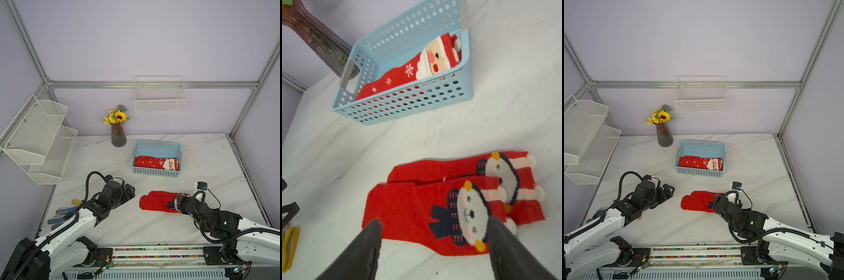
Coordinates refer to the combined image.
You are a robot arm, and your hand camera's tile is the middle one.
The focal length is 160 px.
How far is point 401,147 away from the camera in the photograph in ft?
1.049

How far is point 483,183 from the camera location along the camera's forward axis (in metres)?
0.199

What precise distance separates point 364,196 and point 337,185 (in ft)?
0.319

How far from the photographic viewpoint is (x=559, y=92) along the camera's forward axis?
0.206 meters

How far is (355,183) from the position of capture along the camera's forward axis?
350 mm

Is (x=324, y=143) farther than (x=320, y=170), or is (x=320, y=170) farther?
(x=324, y=143)

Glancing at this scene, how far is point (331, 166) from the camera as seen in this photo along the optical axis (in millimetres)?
419

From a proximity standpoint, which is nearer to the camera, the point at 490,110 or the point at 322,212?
the point at 490,110

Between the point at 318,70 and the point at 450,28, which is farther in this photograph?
the point at 318,70

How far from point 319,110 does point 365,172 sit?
38.1 cm

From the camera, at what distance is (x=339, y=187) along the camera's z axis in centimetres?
37.2

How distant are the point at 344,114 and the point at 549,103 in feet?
1.234

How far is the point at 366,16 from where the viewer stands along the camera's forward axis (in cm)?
51.7

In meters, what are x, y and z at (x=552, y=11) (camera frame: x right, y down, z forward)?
(0.230, -0.211, 0.257)

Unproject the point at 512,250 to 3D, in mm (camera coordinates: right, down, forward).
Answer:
(39, 45, 66)

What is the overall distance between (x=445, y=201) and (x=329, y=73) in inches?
28.59

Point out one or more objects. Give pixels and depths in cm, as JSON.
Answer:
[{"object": "red snowflake sock", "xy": [396, 77], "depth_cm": 33.4}, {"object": "blue basket", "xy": [405, 107], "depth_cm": 31.1}]

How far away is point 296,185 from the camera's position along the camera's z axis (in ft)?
1.544
